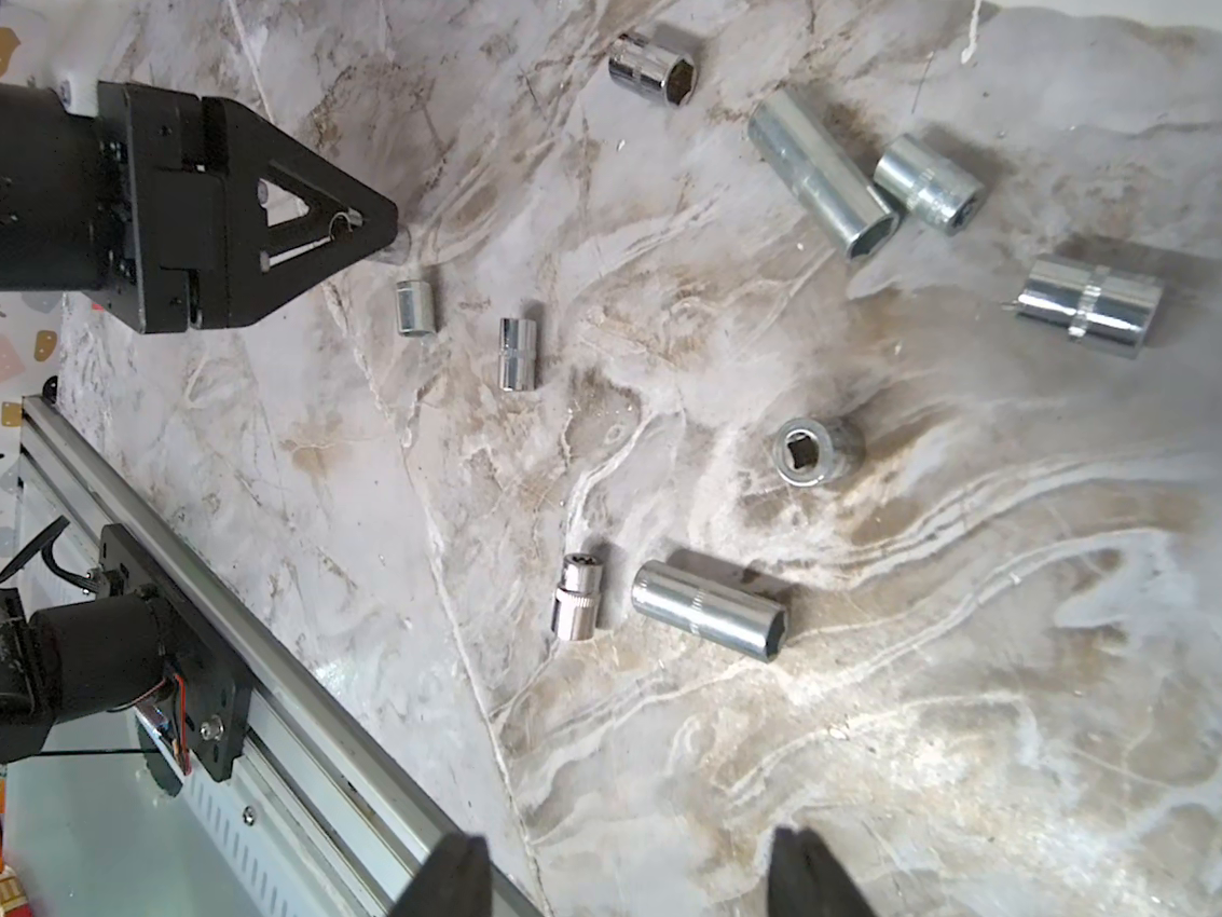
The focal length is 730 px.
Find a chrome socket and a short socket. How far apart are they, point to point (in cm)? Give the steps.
Chrome socket: pixel (787, 133), depth: about 19.7 cm
Short socket: pixel (815, 448), depth: about 19.0 cm
Gap in the image plane: about 8.0 cm
Depth gap = 19.7 - 19.0 = 0.7 cm
Straight-line distance = sqrt(gap in the image plane^2 + depth gap^2) = sqrt(8.0^2 + 0.7^2) = 8.0 cm
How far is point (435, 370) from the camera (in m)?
0.308
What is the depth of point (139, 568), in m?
0.473
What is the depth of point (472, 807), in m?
0.305
